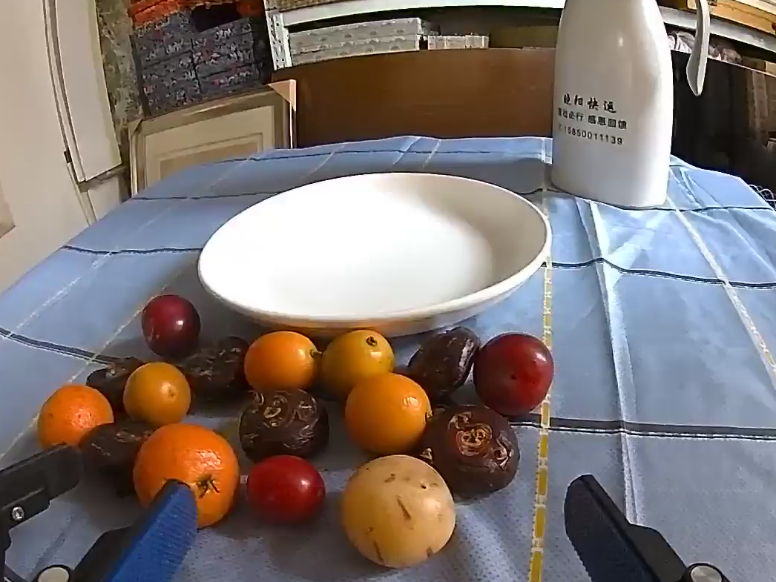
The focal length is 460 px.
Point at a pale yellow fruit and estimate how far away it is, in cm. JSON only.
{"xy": [398, 510], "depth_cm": 14.8}
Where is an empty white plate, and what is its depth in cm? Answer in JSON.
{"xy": [374, 249], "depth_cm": 35.9}
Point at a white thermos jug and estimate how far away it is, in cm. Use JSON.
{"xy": [619, 78], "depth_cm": 34.8}
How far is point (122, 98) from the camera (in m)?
1.282
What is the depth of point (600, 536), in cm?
8.8
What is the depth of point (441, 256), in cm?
34.1
